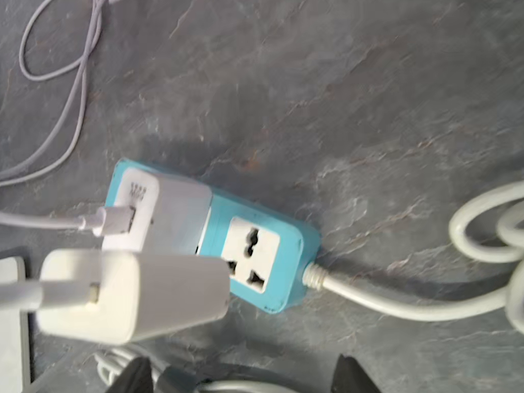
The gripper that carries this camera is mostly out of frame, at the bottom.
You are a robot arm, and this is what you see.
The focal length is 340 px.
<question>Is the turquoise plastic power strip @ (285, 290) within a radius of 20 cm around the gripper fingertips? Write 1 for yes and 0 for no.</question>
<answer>1</answer>
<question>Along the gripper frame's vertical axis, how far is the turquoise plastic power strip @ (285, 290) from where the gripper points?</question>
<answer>down by 4.5 cm</answer>
